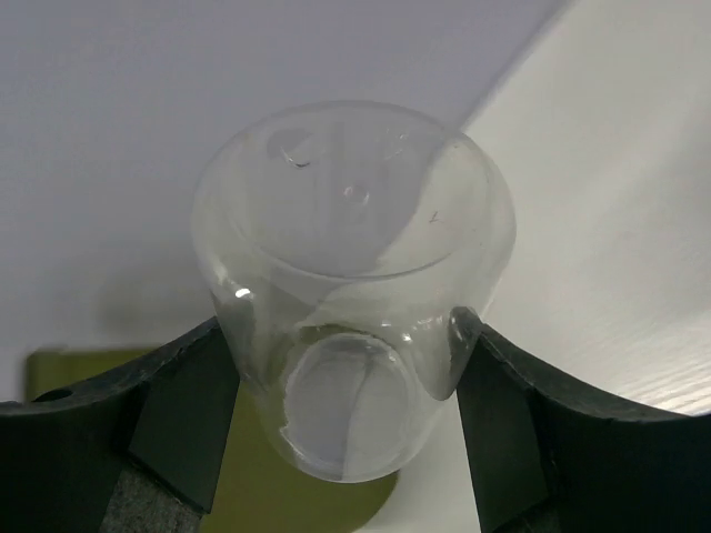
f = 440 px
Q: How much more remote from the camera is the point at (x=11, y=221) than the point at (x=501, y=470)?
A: approximately 21.0 cm
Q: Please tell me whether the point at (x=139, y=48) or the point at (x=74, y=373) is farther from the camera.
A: the point at (x=74, y=373)
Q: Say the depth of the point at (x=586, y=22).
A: approximately 27.0 cm
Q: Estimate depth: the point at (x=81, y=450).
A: approximately 6.5 cm
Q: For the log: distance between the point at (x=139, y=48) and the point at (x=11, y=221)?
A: approximately 17.4 cm
